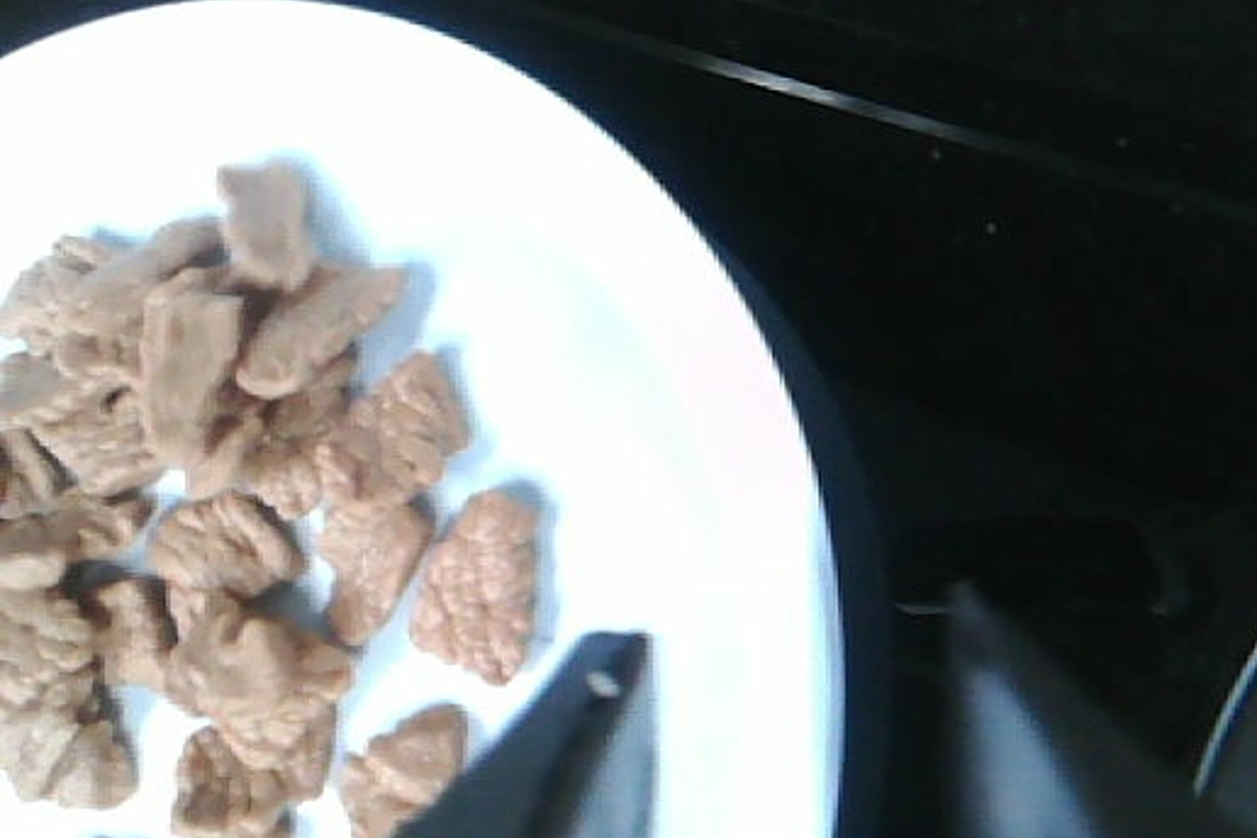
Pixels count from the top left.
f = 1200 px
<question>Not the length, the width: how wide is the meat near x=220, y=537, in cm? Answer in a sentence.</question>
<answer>Measured across, the meat near x=220, y=537 comes to 1.3 centimeters.</answer>
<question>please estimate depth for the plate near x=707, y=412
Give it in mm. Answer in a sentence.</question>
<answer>The range from the camera to the plate near x=707, y=412 is 142 millimeters.</answer>
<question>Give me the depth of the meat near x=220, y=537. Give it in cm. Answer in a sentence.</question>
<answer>In this image, the depth of the meat near x=220, y=537 is roughly 17.8 centimeters.</answer>
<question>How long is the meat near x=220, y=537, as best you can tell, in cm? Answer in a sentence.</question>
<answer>Based on the photo, the length of the meat near x=220, y=537 is estimated at 2.3 centimeters.</answer>
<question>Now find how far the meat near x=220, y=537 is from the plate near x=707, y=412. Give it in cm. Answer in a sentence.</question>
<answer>The segment joining the plate near x=707, y=412 and the meat near x=220, y=537 has a length of 8.4 centimeters.</answer>
